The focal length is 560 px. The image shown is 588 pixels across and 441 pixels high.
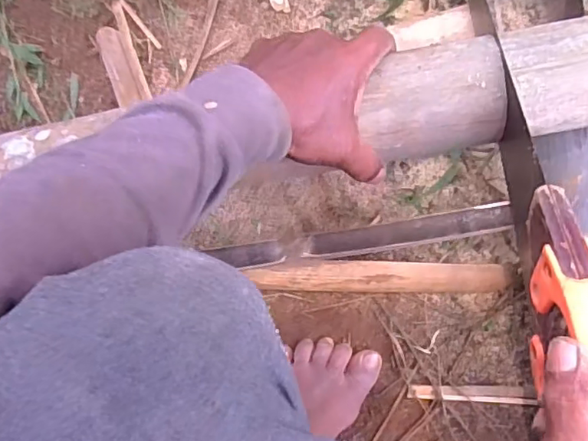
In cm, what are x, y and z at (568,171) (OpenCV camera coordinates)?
(23.4, -4.1, 46.2)

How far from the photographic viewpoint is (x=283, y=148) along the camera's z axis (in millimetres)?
366

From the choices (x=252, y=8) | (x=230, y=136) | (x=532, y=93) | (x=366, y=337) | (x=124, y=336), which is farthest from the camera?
(x=252, y=8)

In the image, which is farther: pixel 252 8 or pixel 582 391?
pixel 252 8

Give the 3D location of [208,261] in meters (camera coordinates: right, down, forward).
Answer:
(-0.035, 0.018, 0.243)

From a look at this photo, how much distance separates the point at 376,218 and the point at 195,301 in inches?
16.29

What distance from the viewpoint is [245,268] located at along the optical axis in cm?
56.8

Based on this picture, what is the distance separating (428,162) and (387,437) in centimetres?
29.5

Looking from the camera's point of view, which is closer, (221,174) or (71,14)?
(221,174)

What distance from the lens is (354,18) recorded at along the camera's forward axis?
0.632 metres

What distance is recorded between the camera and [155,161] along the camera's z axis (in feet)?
1.016

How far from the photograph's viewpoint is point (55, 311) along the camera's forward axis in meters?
0.201

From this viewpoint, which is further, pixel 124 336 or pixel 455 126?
pixel 455 126

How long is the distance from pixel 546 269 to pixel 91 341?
24.5 cm

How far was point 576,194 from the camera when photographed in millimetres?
458

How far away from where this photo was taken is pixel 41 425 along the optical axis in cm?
17.6

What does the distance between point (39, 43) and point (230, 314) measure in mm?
554

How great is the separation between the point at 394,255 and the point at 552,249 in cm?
29.8

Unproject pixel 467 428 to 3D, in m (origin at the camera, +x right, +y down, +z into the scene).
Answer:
(0.181, 0.216, 0.562)

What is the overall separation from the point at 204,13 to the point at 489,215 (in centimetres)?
38.6

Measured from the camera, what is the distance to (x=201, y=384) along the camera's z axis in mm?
186

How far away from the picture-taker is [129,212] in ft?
0.970

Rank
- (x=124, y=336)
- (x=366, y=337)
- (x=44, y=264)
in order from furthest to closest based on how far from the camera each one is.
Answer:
(x=366, y=337) → (x=44, y=264) → (x=124, y=336)
